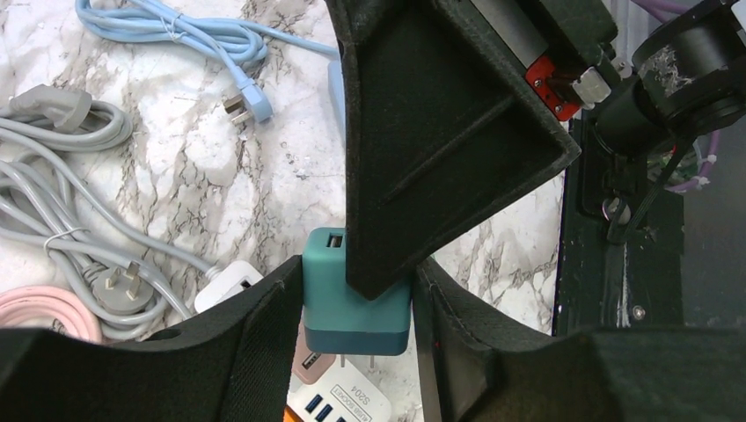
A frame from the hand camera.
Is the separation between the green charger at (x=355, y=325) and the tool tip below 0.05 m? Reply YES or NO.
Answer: YES
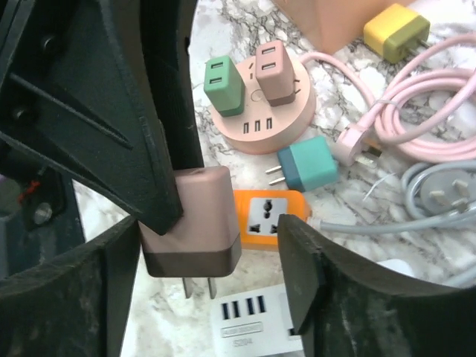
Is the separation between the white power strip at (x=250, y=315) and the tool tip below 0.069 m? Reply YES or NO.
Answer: NO
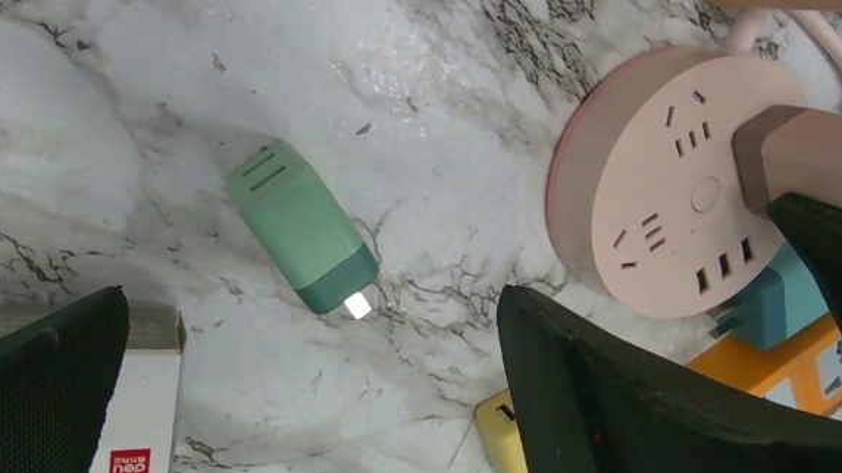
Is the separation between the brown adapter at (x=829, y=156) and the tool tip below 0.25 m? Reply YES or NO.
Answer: YES
